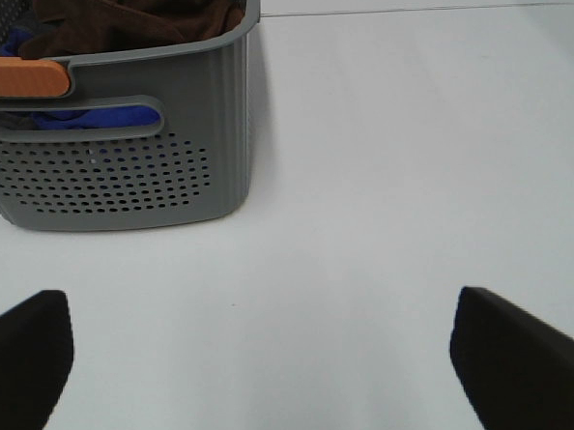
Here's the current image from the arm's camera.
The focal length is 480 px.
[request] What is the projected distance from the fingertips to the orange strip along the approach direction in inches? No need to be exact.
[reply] 8 inches
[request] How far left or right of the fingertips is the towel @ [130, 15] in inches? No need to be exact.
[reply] 4 inches left
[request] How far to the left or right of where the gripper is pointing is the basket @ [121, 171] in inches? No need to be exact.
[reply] 4 inches left
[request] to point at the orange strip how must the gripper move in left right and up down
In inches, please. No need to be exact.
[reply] 6 inches left, 1 inch up
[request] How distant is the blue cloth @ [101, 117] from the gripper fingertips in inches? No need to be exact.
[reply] 10 inches
